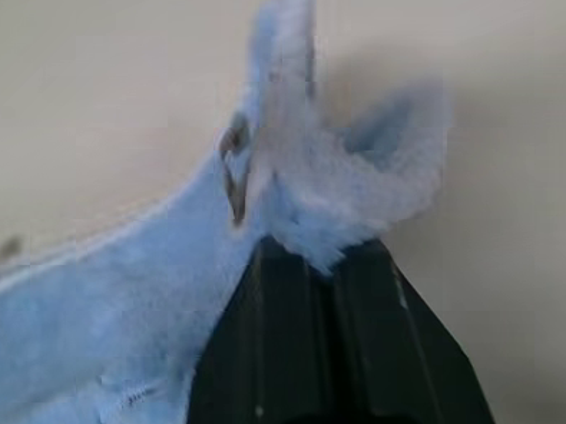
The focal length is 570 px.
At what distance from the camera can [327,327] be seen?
72mm

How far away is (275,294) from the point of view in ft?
0.230

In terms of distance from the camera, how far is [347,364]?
0.066m

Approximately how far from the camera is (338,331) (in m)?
0.070

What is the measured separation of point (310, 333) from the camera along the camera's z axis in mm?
66

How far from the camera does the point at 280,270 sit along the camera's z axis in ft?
0.241

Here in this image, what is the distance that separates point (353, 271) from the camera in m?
0.073

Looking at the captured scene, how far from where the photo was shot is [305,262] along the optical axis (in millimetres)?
75
